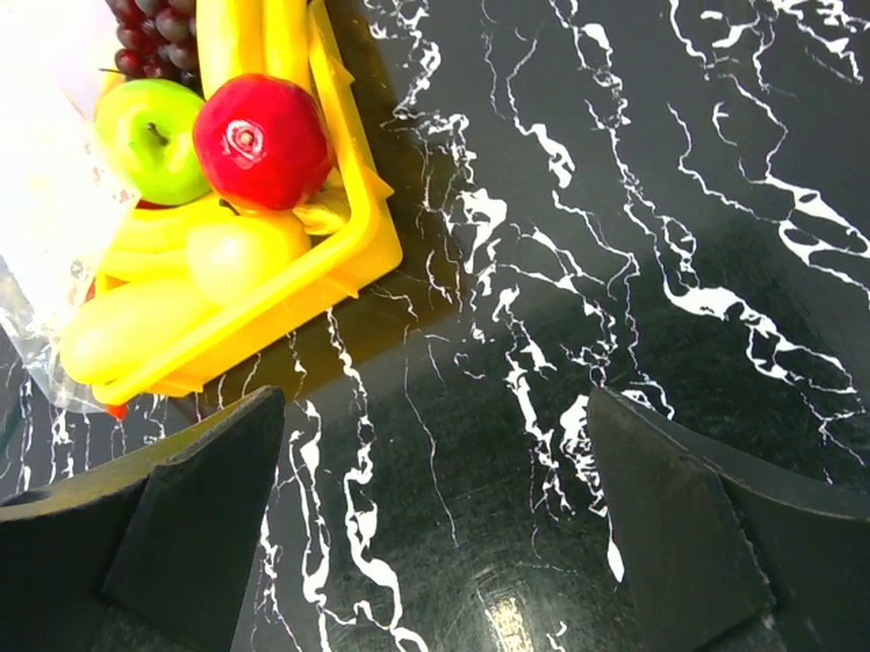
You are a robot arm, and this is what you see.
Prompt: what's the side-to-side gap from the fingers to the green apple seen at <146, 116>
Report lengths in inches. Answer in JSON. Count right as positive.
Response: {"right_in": -7.2}

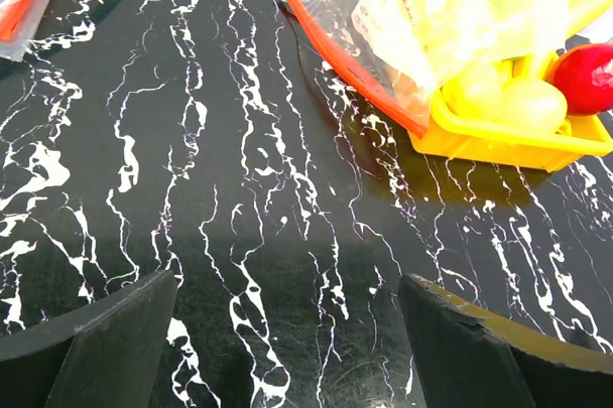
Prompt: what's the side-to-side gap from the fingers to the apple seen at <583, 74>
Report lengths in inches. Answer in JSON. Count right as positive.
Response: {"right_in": 12.1}

